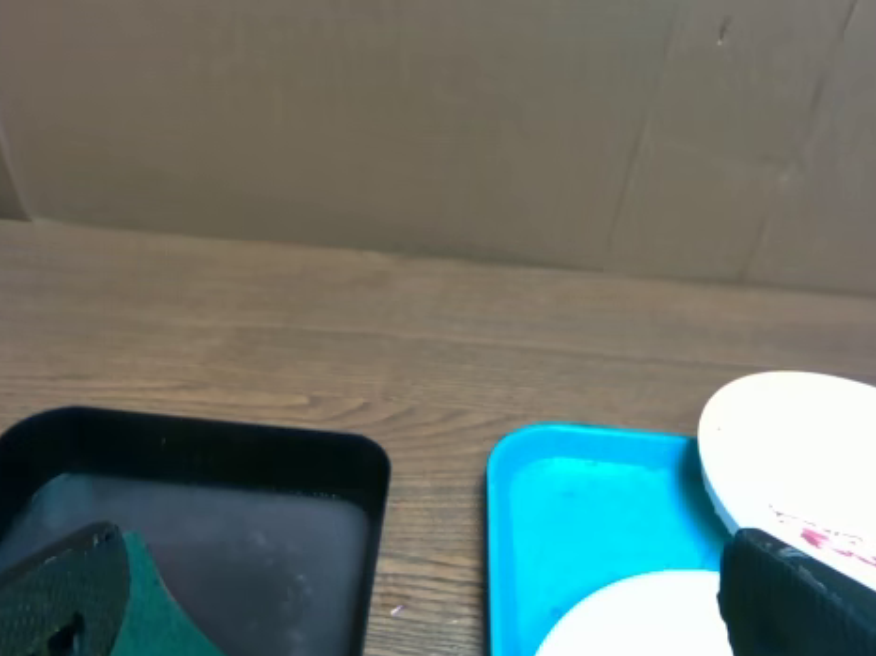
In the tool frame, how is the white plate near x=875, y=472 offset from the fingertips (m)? Shift 0.268 m to the right, 0.157 m down and 0.218 m forward.
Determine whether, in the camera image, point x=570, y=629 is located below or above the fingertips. In the camera image, point x=570, y=629 is below the fingertips.
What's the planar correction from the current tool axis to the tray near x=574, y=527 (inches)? To center the tray near x=574, y=527 on the tool axis, the gripper moves 3.1 in to the right and 6.2 in down.
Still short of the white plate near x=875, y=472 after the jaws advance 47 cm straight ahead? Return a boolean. false
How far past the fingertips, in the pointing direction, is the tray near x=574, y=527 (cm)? About 17.4 cm along the axis.
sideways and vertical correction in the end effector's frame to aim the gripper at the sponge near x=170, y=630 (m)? To line the gripper up with the sponge near x=170, y=630 in its own frame, it should move 0.103 m to the left and 0.142 m down.
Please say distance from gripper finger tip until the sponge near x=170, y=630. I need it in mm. It's 200 mm.
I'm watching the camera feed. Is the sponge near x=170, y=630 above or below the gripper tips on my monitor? The sponge near x=170, y=630 appears below the gripper tips in the picture.
